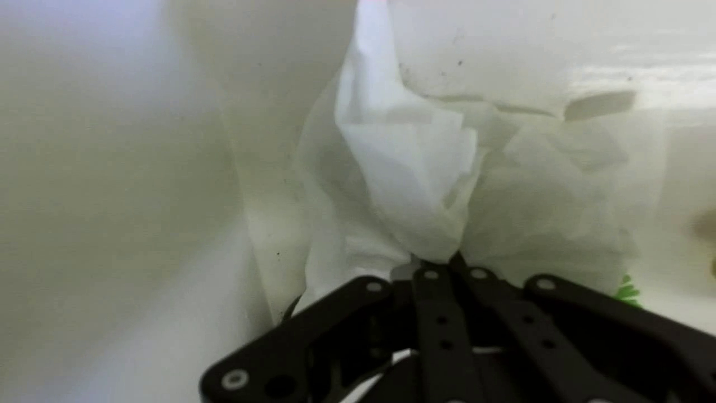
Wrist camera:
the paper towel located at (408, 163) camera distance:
0.138m
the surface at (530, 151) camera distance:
0.140m
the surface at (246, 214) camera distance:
0.194m
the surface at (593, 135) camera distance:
0.139m
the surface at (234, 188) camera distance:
0.184m
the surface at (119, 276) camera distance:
0.128m
